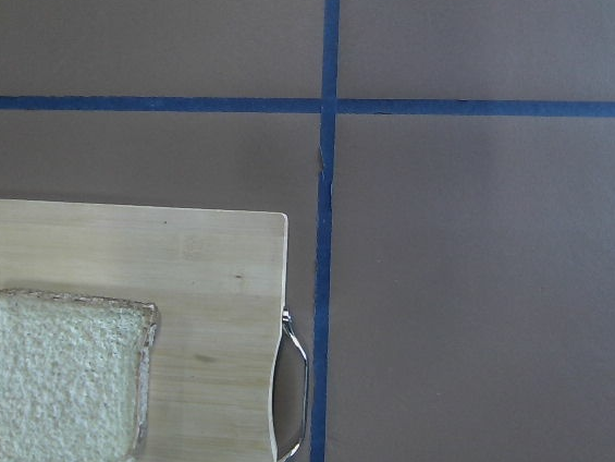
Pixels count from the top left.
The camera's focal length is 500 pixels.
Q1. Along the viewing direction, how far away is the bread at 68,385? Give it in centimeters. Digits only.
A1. 33.4

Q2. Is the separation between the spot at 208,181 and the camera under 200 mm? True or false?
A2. False

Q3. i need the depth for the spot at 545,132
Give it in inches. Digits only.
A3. 13.3

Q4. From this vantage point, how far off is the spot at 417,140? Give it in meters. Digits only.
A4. 0.343

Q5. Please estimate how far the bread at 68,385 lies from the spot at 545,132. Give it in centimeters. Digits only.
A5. 36.0

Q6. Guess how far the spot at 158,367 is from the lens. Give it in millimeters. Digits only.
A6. 341

